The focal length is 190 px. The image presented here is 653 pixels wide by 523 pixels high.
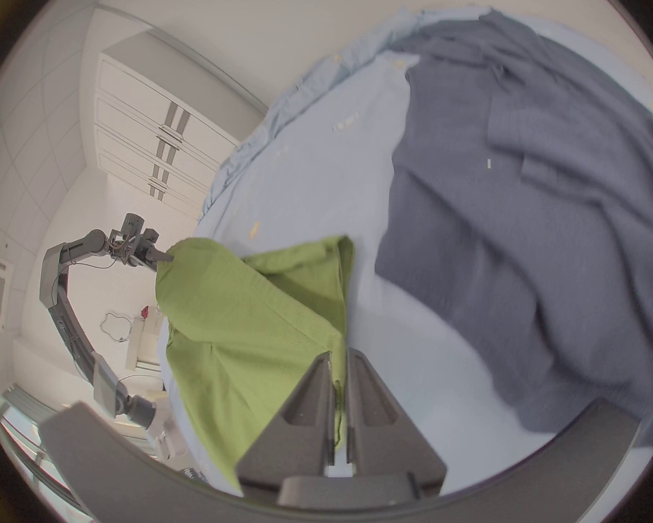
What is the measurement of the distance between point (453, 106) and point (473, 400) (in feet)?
0.720

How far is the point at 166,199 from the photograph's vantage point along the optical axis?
5.886 ft

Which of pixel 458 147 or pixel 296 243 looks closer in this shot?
pixel 458 147

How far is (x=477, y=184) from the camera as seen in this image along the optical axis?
0.083m

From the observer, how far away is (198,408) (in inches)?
6.85

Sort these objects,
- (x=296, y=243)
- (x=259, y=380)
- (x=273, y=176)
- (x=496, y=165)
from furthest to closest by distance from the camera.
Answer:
1. (x=273, y=176)
2. (x=296, y=243)
3. (x=259, y=380)
4. (x=496, y=165)

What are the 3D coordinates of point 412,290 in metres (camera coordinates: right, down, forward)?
(0.048, 0.016, 0.098)

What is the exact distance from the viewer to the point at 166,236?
8.481 ft

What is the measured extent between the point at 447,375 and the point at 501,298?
4.6 centimetres

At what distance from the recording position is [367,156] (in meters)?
0.184

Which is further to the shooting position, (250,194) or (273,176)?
(250,194)

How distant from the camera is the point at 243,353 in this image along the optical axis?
6.51 inches

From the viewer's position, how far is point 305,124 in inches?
15.62

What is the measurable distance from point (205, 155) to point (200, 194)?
59.3 centimetres

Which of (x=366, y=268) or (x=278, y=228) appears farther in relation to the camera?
(x=278, y=228)

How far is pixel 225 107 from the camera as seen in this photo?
3.560 ft

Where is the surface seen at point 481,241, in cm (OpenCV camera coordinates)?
(7.8, -1.0, 7.6)

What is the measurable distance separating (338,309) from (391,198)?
0.090 metres

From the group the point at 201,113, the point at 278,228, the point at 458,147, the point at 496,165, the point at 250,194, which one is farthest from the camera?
the point at 201,113

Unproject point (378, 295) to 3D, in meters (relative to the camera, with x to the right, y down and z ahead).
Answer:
(0.034, 0.022, 0.119)

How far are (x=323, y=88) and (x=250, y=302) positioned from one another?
0.621 m

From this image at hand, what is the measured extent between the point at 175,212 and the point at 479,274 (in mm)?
2913

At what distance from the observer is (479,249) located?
0.076 metres
